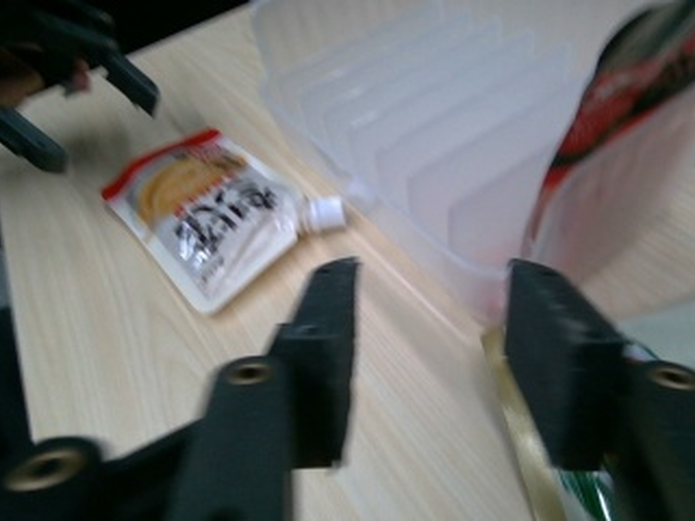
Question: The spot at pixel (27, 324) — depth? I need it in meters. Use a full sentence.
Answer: Relative to the camera, the spot at pixel (27, 324) sits at a depth of 0.280 m.

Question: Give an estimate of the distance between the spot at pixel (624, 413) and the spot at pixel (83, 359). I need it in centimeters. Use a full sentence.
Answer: The actual distance between the spot at pixel (624, 413) and the spot at pixel (83, 359) is close to 26.0 cm.

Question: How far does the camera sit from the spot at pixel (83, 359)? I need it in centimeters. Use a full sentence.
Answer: The depth of the spot at pixel (83, 359) is 25.5 cm.

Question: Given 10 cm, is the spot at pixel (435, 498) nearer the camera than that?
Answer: No

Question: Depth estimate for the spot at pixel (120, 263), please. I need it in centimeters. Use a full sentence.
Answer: The spot at pixel (120, 263) has a depth from the camera of 29.7 cm.

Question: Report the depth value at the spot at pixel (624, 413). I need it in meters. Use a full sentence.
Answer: From the viewpoint of this photo, the spot at pixel (624, 413) is 0.065 m away.

